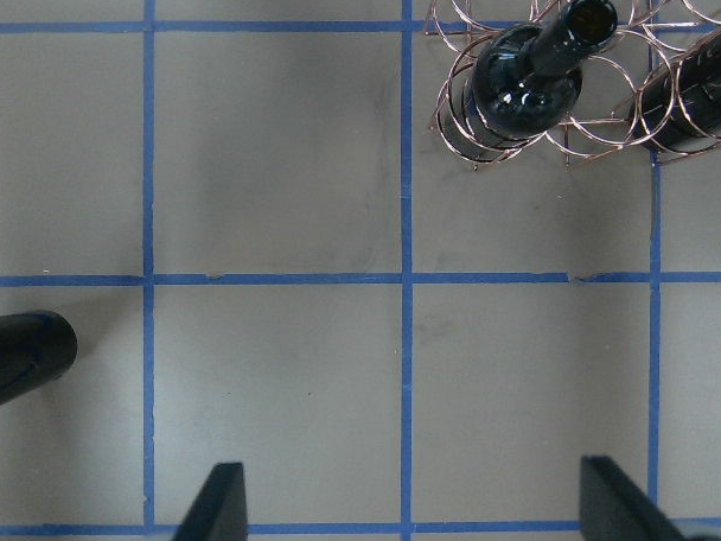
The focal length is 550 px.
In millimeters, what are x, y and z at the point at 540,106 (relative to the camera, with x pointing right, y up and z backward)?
(114, 104, -344)

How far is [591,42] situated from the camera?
265 mm

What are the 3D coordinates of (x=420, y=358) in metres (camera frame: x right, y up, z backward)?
(0.057, -0.084, -0.520)

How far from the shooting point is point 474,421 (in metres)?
0.521

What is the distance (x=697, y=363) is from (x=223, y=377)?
1.487 ft

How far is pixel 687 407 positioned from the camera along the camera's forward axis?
1.704 feet

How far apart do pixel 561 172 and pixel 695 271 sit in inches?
6.30

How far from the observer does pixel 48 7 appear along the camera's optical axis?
514mm

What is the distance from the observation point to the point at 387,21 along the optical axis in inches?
20.15

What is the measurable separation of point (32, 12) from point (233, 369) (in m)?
0.385

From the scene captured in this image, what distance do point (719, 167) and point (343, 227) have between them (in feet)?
1.192

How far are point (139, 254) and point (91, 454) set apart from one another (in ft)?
0.642

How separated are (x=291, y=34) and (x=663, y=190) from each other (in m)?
0.382

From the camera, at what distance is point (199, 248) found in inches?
20.44

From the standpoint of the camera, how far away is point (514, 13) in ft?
1.677

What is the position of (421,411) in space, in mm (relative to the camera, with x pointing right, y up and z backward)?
(58, -134, -522)

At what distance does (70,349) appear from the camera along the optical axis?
505 millimetres

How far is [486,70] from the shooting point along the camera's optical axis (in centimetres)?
35.2
